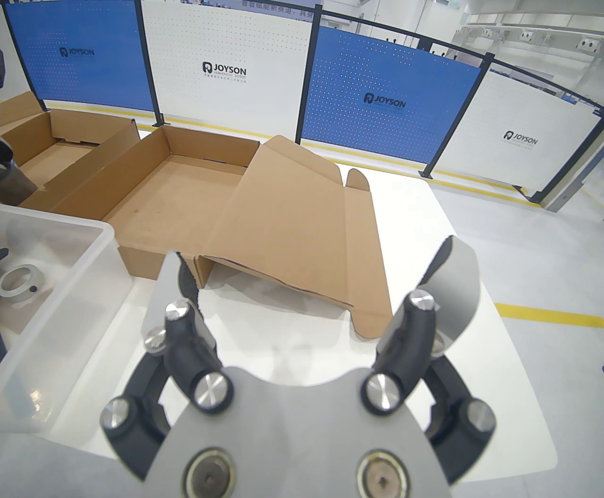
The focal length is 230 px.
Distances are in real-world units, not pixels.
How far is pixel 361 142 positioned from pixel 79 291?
8.381ft

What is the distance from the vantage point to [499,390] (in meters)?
0.266

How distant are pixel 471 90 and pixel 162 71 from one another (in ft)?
9.331

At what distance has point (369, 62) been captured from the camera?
1.851 metres

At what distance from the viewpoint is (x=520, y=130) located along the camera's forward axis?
80.77 inches

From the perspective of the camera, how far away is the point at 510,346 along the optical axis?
311mm

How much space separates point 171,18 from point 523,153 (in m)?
3.569

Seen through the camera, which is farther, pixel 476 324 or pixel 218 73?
pixel 218 73

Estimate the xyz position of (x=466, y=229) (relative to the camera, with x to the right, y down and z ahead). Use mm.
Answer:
(1396, -87, 1866)

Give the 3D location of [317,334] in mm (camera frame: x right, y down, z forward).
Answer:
(21, 120, 285)

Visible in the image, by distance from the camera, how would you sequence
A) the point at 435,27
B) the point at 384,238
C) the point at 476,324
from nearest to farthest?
1. the point at 476,324
2. the point at 384,238
3. the point at 435,27

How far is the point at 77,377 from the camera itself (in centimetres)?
20.8

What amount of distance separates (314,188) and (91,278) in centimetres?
36.2

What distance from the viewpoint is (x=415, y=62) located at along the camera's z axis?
180.5 centimetres

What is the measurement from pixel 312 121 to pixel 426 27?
156.8 centimetres

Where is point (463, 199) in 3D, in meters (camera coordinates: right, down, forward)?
(1.626, -0.406, 2.217)

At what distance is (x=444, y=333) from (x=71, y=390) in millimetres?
327

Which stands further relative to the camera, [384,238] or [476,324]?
[384,238]

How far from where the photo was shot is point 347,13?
1951 mm

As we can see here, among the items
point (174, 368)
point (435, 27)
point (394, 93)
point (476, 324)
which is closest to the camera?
point (174, 368)

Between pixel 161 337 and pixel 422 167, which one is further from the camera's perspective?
pixel 422 167

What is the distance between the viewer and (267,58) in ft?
6.238

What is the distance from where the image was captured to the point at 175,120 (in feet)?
7.738
